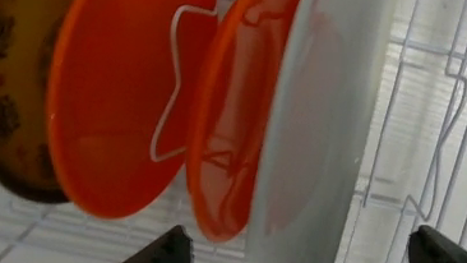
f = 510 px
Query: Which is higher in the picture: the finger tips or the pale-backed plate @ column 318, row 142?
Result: the pale-backed plate @ column 318, row 142
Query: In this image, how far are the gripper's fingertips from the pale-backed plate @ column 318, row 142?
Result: about 29 mm
